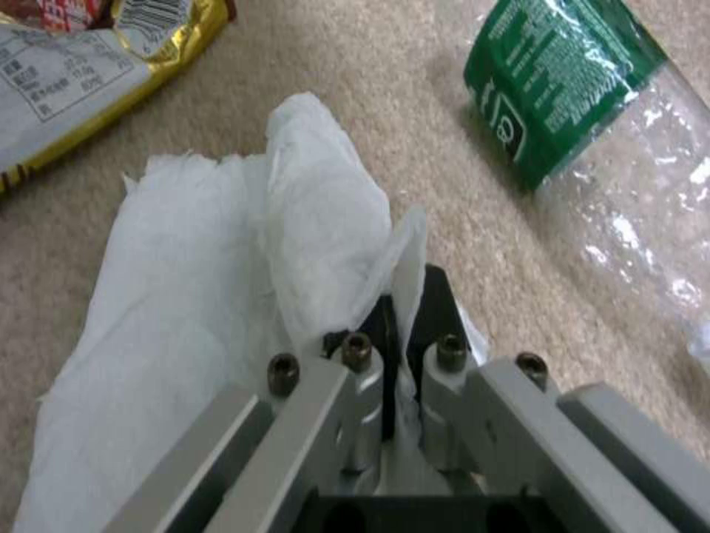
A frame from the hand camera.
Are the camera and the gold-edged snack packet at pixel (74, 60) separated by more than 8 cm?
Yes
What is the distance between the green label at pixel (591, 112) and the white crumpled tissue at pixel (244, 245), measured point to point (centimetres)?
13.1 cm
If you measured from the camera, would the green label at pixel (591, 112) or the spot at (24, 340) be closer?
The spot at (24, 340)
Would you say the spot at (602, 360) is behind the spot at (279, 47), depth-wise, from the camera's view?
No
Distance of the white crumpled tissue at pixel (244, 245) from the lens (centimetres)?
13.2 cm
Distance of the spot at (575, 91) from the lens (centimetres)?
13.1 cm
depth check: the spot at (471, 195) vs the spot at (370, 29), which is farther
The spot at (370, 29)
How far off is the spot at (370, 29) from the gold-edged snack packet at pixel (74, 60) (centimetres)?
13.2 cm
